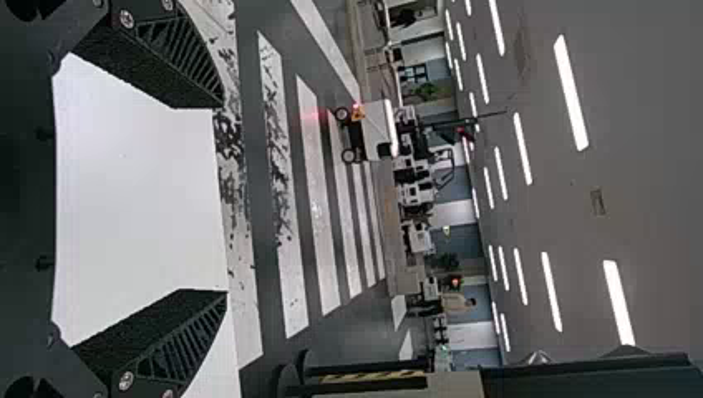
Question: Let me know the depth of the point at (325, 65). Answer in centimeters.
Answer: about 462.6 cm

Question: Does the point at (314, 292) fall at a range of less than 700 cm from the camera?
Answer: yes

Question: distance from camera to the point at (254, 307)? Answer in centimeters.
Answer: about 207.6 cm

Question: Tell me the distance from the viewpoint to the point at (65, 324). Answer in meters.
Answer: about 0.346 m

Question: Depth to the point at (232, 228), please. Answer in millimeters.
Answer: about 1992 mm

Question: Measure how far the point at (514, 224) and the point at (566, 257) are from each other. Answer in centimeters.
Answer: about 309.4 cm

